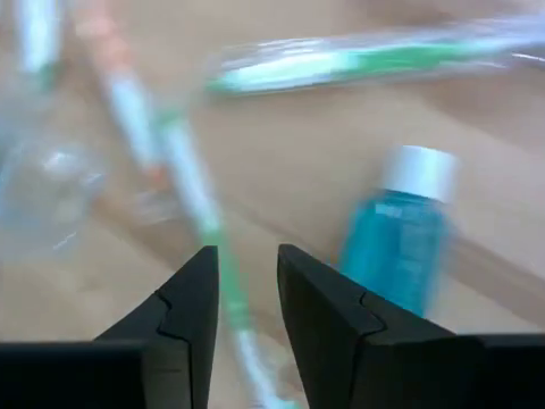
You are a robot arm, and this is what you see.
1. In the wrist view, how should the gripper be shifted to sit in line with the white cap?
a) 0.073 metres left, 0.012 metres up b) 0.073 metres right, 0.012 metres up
b) 0.073 metres right, 0.012 metres up
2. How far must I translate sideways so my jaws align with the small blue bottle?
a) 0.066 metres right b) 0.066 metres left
a) 0.066 metres right
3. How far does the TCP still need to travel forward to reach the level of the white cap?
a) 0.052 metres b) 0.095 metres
a) 0.052 metres
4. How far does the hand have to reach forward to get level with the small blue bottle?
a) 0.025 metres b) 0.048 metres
b) 0.048 metres
